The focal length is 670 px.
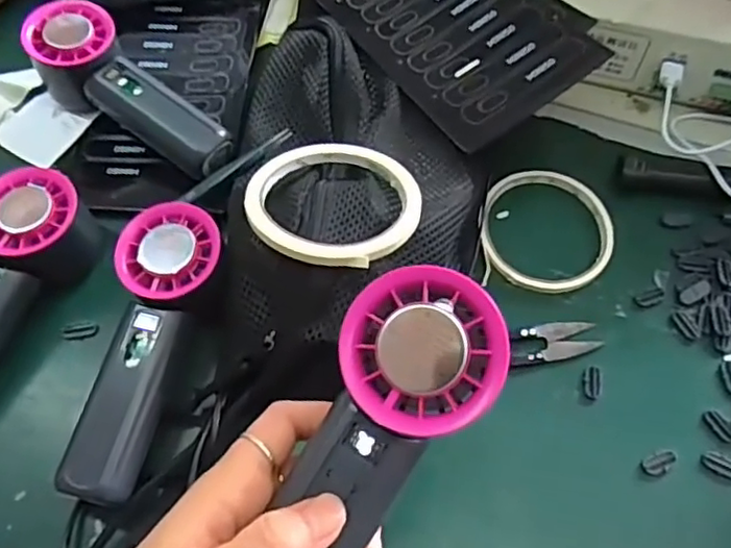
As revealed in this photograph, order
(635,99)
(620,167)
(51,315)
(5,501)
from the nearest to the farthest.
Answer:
(5,501) → (51,315) → (620,167) → (635,99)

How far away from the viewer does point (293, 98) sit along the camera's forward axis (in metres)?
0.437

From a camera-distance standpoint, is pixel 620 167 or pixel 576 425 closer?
pixel 576 425

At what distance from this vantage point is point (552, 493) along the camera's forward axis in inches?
14.33

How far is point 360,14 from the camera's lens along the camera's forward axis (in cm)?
47.3

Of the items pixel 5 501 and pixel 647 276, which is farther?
pixel 647 276

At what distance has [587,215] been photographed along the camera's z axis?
0.441 m

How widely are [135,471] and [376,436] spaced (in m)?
0.163

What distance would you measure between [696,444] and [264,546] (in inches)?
10.30

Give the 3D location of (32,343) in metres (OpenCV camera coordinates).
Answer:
(-0.196, 0.040, 0.396)

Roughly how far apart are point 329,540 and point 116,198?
341 mm

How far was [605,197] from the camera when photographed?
0.448 meters

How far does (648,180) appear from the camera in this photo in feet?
1.449

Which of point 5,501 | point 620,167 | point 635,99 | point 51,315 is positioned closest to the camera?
point 5,501

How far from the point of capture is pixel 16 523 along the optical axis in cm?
35.2

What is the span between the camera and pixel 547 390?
387 millimetres

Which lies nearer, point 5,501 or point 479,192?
point 5,501

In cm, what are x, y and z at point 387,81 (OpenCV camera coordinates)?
(1.5, -12.8, 44.4)

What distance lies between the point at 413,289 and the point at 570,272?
0.210m

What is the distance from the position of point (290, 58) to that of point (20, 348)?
24.6 centimetres

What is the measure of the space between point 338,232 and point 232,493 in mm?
161

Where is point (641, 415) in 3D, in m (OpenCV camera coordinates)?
(0.154, 0.078, 0.380)

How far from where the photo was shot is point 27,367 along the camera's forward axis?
39.5cm
